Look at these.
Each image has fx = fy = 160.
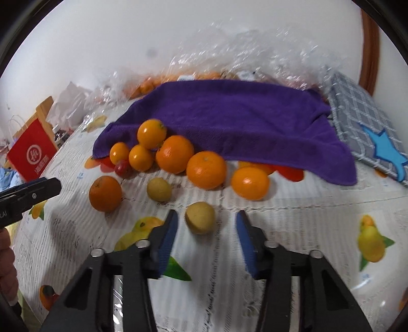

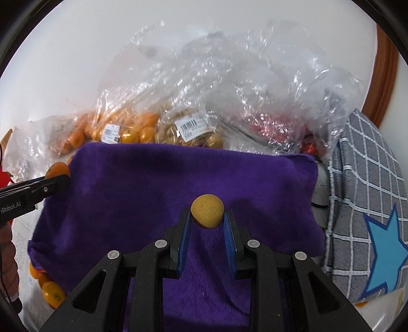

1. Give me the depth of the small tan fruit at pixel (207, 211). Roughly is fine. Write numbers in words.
eleven centimetres
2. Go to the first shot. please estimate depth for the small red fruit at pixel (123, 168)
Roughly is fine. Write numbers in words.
seventeen centimetres
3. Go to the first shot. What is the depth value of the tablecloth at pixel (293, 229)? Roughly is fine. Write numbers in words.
twelve centimetres
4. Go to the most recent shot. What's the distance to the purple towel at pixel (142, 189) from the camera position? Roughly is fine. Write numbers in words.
nineteen centimetres
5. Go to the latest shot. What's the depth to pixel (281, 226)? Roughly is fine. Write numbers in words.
fourteen centimetres
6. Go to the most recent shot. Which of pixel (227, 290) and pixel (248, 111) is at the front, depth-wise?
pixel (227, 290)
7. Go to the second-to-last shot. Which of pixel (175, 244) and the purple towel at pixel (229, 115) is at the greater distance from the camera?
the purple towel at pixel (229, 115)
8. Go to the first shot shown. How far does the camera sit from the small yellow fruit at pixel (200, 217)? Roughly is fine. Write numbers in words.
twelve centimetres
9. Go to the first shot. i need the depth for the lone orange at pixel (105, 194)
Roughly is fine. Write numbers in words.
thirteen centimetres
